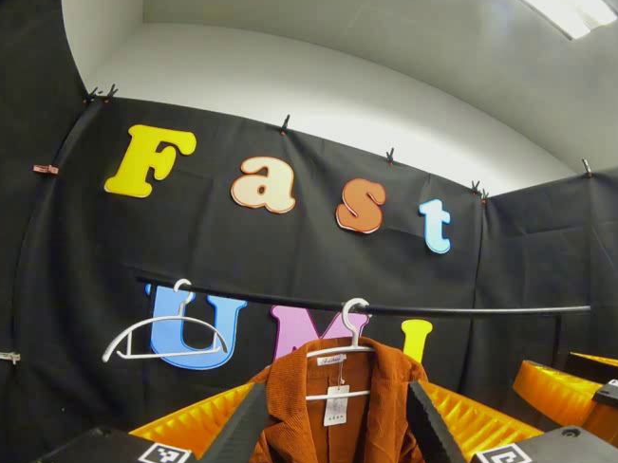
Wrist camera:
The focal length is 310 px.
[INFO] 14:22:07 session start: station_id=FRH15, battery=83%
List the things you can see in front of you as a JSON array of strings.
["rust-brown jacket", "white clothes hangers", "dark horizontal rail", "colourful letters", "black cloth backdrop", "clips", "paper tag", "orange ribbed gripper fingers"]
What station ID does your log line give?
The station ID in the log is FRH15.
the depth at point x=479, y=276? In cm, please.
97.5 cm
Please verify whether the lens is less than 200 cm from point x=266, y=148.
yes
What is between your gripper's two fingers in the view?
A rust-brown jacket on a hanger
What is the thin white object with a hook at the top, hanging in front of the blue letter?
It is an empty clothes hanger.
